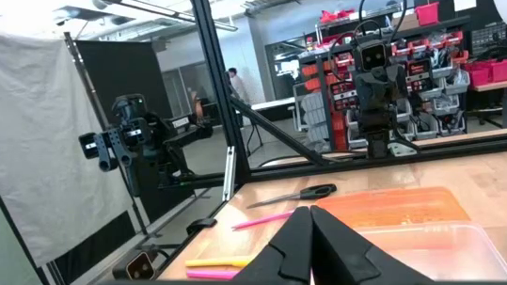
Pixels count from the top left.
Relative to where the jaws point in the wrist view, the yellow marker at (197,262) is 25.0 cm down.
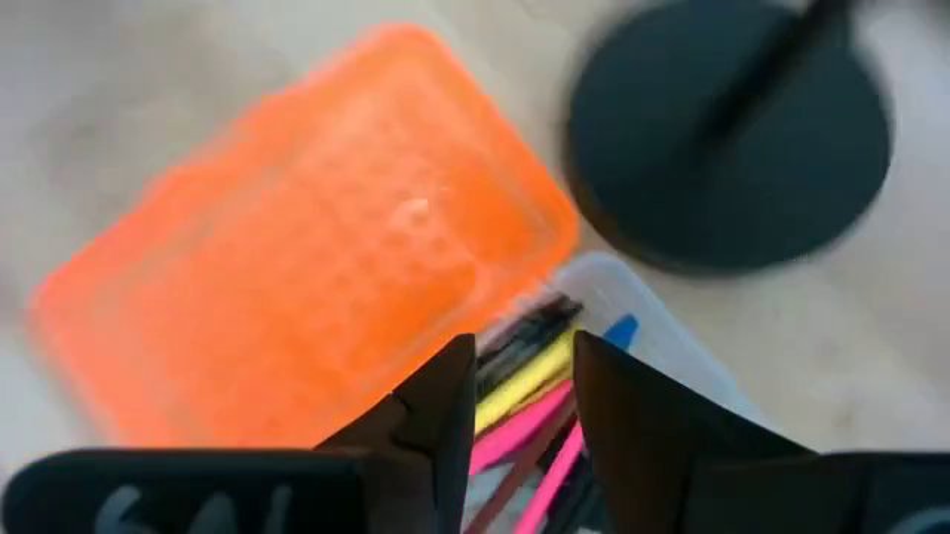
Relative to where the jaws point in the wrist view, the pink pen at (502,439) is 7.6 cm down.
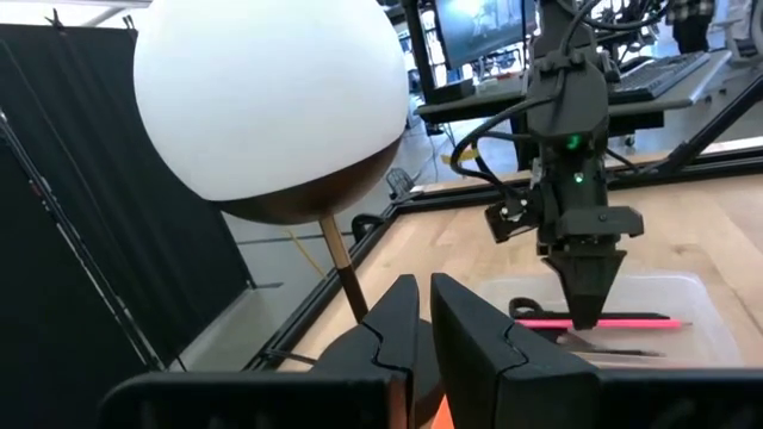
Relative to where the jaws point in the wrist view, the pink pencil at (676,323) is 16.6 cm down.
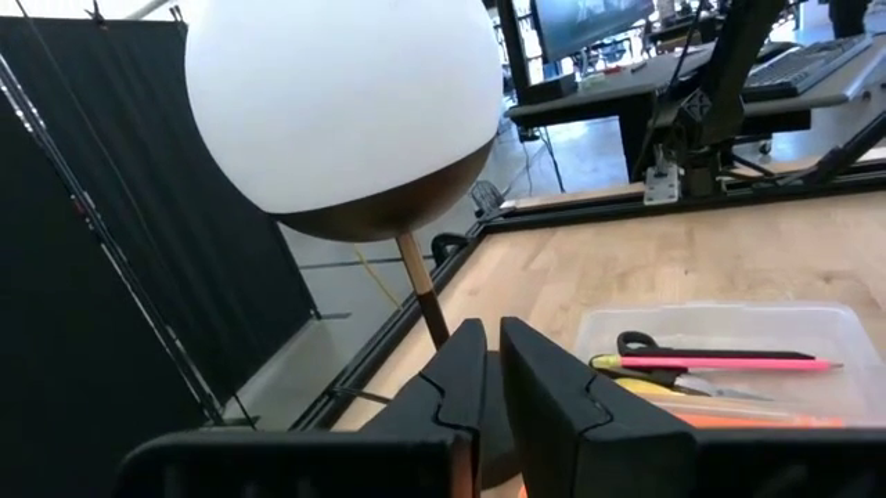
Relative to where the jaws point in the wrist view, the pink pencil at (611,360) is 17.6 cm down.
